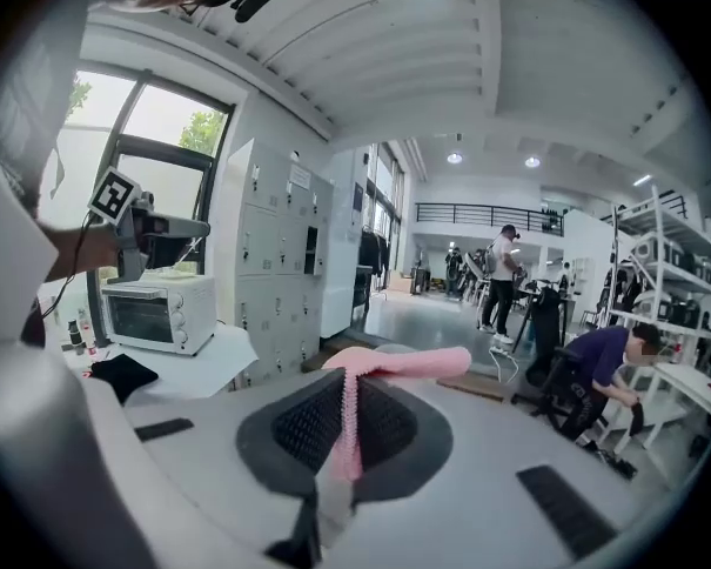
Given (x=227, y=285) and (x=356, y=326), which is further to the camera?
(x=356, y=326)

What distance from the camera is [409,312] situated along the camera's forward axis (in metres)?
3.199

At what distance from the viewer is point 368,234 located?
125.92 inches

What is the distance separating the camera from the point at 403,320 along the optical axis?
2.709 m

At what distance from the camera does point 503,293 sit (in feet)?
6.824

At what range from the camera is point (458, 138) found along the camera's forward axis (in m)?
3.536

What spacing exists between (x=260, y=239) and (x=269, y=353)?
0.858m

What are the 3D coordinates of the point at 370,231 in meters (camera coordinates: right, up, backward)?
(0.294, 1.022, -3.298)

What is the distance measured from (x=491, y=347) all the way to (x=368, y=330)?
1.496 meters

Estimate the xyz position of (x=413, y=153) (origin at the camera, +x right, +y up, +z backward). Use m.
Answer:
(1.861, 4.168, -4.757)

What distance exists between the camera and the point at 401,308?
3396mm

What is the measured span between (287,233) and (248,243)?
0.324 metres

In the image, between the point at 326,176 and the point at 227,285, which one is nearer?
the point at 227,285

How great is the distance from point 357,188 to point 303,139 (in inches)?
51.41

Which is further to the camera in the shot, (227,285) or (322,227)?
(322,227)

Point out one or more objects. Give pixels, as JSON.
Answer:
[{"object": "pink cloth", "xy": [381, 362]}]

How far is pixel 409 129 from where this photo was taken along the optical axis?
1.496 meters

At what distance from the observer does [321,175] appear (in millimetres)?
1998
